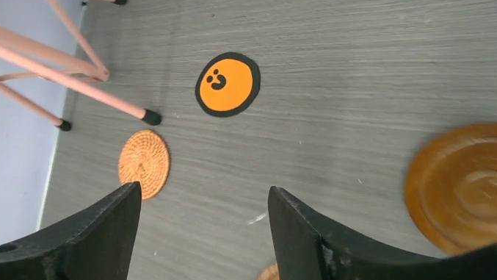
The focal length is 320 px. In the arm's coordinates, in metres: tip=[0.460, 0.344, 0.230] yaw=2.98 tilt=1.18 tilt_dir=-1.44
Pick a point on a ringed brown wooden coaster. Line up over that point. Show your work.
Ringed brown wooden coaster: pixel (462, 173)
Where the gripper would land: (322, 209)
Error right in the picture ≈ 0.113 m
Error up in the picture ≈ 0.024 m
Picture right, in the arm's axes = (cos(yaw), sin(yaw)) = (cos(2.98), sin(2.98)) = (-0.987, 0.161)
Picture up, in the arm's axes = (-sin(yaw), cos(yaw)) = (-0.161, -0.987)
Move = error right * picture right + error up * picture up = 0.113 * (-0.987, 0.161) + 0.024 * (-0.161, -0.987) = (-0.115, -0.005) m
Target = tip + move = (0.460, 0.344) + (-0.115, -0.005) = (0.345, 0.339) m
Distance to move = sqrt((-0.115)^2 + (-0.005)^2) = 0.115 m
Lined up already (within 0.02 m)? 0.115 >= 0.02, so no
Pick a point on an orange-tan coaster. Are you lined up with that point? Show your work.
Orange-tan coaster: pixel (228, 80)
Where the gripper would land: (322, 209)
Error right in the picture ≈ -0.099 m
Error up in the picture ≈ 0.158 m
Picture right, in the arm's axes = (cos(yaw), sin(yaw)) = (cos(2.98), sin(2.98)) = (-0.987, 0.161)
Picture up, in the arm's axes = (-sin(yaw), cos(yaw)) = (-0.161, -0.987)
Move = error right * picture right + error up * picture up = -0.099 * (-0.987, 0.161) + 0.158 * (-0.161, -0.987) = (0.072, -0.172) m
Target = tip + move = (0.460, 0.344) + (0.072, -0.172) = (0.532, 0.172) m
Distance to move = sqrt(0.072^2 + (-0.172)^2) = 0.186 m
Lined up (within 0.02 m)? 0.186 >= 0.02, so no
